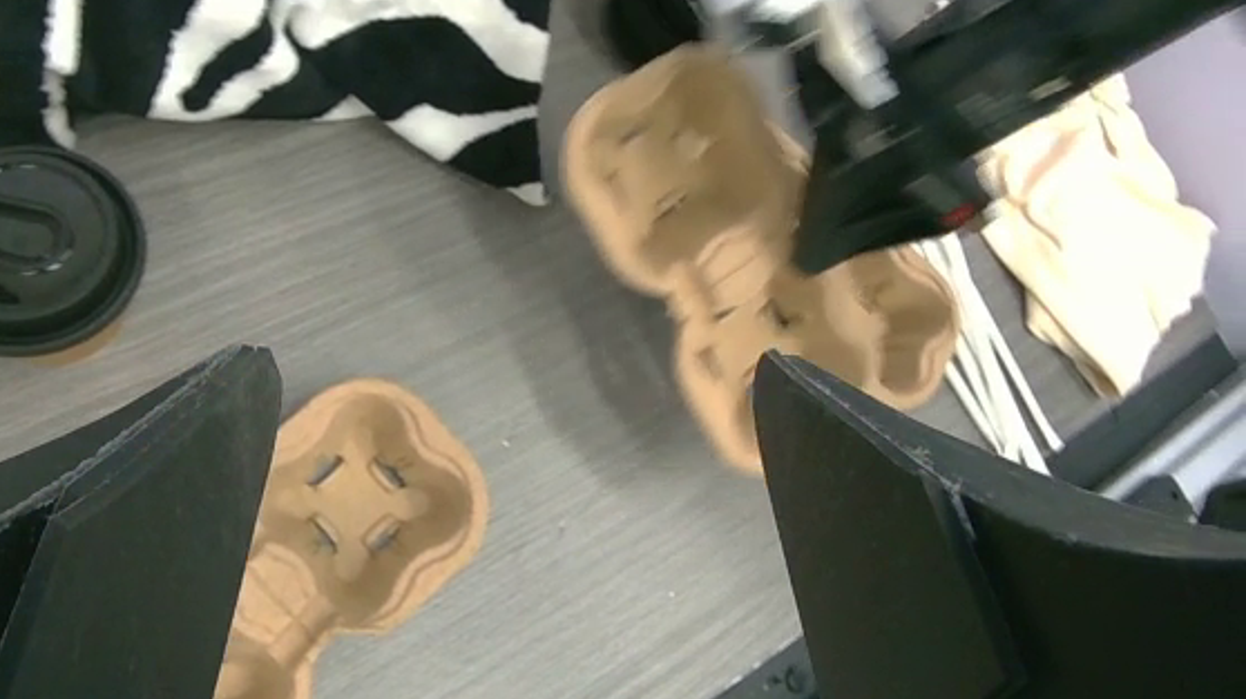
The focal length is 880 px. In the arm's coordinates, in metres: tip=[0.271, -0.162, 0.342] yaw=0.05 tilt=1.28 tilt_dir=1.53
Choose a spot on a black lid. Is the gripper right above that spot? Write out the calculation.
Black lid: at (23, 242)
Spot straight below the gripper: (319, 527)
Offset right in the picture ~ -0.132 m
Offset up in the picture ~ 0.095 m
Picture right, in the arm's axes = (cos(yaw), sin(yaw)) = (cos(0.05), sin(0.05)) = (0.999, 0.050)
Picture up, in the arm's axes = (-sin(yaw), cos(yaw)) = (-0.050, 0.999)
Move = offset right * picture right + offset up * picture up = -0.132 * (0.999, 0.050) + 0.095 * (-0.050, 0.999) = (-0.137, 0.088) m
Target = tip + move = (0.271, -0.162) + (-0.137, 0.088) = (0.134, -0.074) m
Length of the move = sqrt((-0.137)**2 + 0.088**2) = 0.163 m
Lined up (within 0.02 m)? 0.163 >= 0.02, so no
